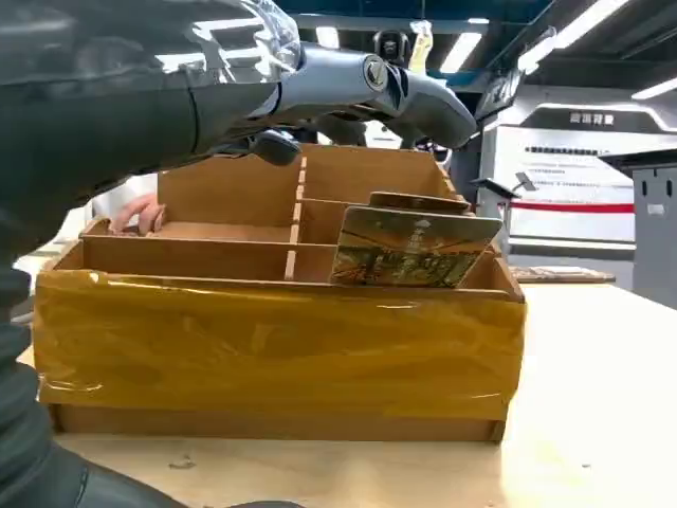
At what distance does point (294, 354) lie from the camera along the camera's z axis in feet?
0.64

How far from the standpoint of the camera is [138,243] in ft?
0.73

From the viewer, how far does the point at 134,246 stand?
0.22 meters

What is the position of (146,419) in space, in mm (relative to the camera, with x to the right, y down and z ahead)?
(-87, 75, 205)

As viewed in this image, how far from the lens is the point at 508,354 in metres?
0.20

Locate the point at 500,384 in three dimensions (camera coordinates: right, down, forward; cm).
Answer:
(7.4, 5.9, 20.3)

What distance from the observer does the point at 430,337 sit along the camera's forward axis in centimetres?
19.7

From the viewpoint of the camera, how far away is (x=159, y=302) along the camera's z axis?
0.19 m

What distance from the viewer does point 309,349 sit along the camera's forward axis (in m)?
0.20

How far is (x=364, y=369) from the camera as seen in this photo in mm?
199

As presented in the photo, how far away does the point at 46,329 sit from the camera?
19.1cm
